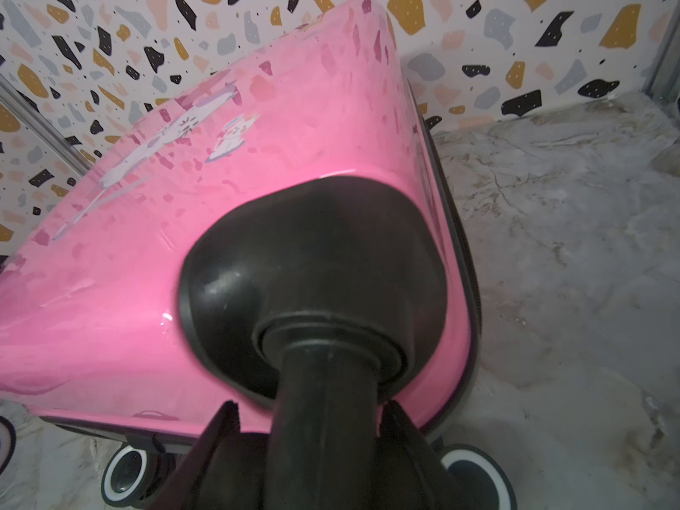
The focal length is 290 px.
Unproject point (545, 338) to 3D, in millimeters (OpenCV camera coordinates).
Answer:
(194, 74, 297)

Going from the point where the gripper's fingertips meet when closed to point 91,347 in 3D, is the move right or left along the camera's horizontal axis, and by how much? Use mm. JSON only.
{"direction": "left", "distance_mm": 104}

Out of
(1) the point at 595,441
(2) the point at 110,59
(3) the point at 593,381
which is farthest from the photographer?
(2) the point at 110,59

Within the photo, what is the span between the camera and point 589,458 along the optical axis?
9.47 inches

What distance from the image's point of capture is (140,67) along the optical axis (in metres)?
0.526

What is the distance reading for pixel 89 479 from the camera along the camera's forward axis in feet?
1.089

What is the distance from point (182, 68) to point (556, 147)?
645mm

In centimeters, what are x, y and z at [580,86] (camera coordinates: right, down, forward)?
(36.9, -24.5, 48.5)

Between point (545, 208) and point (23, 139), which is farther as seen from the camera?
point (23, 139)

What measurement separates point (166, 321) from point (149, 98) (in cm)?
67.2

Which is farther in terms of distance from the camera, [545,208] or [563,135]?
[563,135]

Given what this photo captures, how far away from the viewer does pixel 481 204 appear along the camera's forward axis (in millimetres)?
417

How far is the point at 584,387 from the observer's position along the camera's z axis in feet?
0.878

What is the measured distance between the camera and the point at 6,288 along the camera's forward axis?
0.607 feet

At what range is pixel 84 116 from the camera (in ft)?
2.021

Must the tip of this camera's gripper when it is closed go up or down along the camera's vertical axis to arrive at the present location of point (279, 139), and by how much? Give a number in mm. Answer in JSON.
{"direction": "up", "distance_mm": 106}

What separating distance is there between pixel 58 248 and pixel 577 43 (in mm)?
661

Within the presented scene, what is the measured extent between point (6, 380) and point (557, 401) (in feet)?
1.340

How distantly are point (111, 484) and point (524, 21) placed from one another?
2.426 ft

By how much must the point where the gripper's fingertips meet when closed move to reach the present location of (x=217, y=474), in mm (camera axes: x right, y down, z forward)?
(-17, -6, -36)

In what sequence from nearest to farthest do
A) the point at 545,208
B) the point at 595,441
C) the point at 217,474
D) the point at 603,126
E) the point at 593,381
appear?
the point at 217,474 → the point at 595,441 → the point at 593,381 → the point at 545,208 → the point at 603,126

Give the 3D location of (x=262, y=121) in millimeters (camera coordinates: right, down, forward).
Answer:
(-49, -77, 172)

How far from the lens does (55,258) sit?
178 millimetres

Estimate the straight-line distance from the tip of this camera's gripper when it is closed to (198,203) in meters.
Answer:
0.105

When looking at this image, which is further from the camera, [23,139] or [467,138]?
[23,139]

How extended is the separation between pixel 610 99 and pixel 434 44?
0.278 metres

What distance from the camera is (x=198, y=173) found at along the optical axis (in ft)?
0.529
